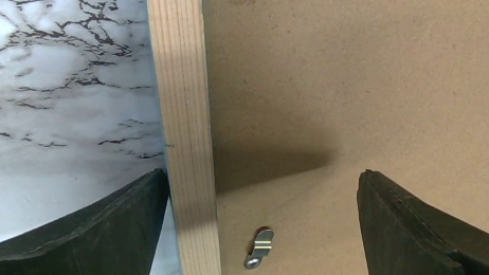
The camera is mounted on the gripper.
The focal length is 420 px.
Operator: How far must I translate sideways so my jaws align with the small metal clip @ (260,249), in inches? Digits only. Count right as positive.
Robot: -0.1
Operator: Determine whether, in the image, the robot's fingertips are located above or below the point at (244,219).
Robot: above
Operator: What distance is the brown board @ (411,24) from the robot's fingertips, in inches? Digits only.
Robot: 3.1
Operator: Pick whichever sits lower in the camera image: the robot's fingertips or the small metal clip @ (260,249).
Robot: the small metal clip @ (260,249)
